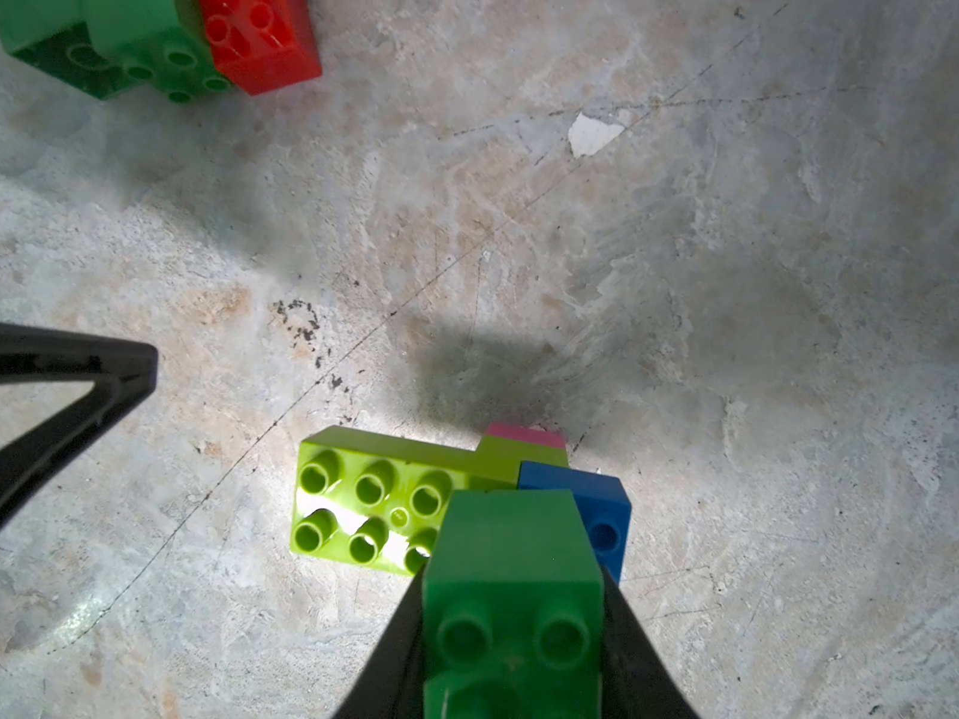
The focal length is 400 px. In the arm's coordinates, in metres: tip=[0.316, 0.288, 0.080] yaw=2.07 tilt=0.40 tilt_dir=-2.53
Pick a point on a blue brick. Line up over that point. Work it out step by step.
Blue brick: at (602, 516)
Where the gripper would land: (506, 586)
Error right in the image ≈ 0.027 m
Error up in the image ≈ 0.007 m
Image right, in the arm's axes = (cos(yaw), sin(yaw)) = (cos(2.07), sin(2.07)) = (-0.479, 0.878)
Image up, in the arm's axes = (-sin(yaw), cos(yaw)) = (-0.878, -0.479)
Move = error right · image right + error up · image up = 0.027 · (-0.479, 0.878) + 0.007 · (-0.878, -0.479) = (-0.019, 0.020) m
Target = tip + move = (0.316, 0.288) + (-0.019, 0.020) = (0.297, 0.308) m
Distance to move = √((-0.019)² + 0.020²) = 0.028 m
Already lined up (within 0.02 m)? 0.028 ≥ 0.02, so no
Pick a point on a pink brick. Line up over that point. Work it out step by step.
Pink brick: at (524, 435)
Where the gripper would land: (506, 586)
Error right in the image ≈ 0.004 m
Error up in the image ≈ 0.018 m
Image right, in the arm's axes = (cos(yaw), sin(yaw)) = (cos(2.07), sin(2.07)) = (-0.479, 0.878)
Image up, in the arm's axes = (-sin(yaw), cos(yaw)) = (-0.878, -0.479)
Move = error right · image right + error up · image up = 0.004 · (-0.479, 0.878) + 0.018 · (-0.878, -0.479) = (-0.018, -0.005) m
Target = tip + move = (0.316, 0.288) + (-0.018, -0.005) = (0.298, 0.283) m
Distance to move = √((-0.018)² + (-0.005)²) = 0.019 m
Already lined up (within 0.02 m)? 0.019 < 0.02, so yes
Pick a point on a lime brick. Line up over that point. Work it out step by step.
Lime brick: at (365, 498)
Where the gripper would land: (506, 586)
Error right in the image ≈ -0.041 m
Error up in the image ≈ 0.011 m
Image right, in the arm's axes = (cos(yaw), sin(yaw)) = (cos(2.07), sin(2.07)) = (-0.479, 0.878)
Image up, in the arm's axes = (-sin(yaw), cos(yaw)) = (-0.878, -0.479)
Move = error right · image right + error up · image up = -0.041 · (-0.479, 0.878) + 0.011 · (-0.878, -0.479) = (0.010, -0.041) m
Target = tip + move = (0.316, 0.288) + (0.010, -0.041) = (0.326, 0.247) m
Distance to move = √(0.010² + (-0.041)²) = 0.042 m
Already lined up (within 0.02 m)? 0.042 ≥ 0.02, so no
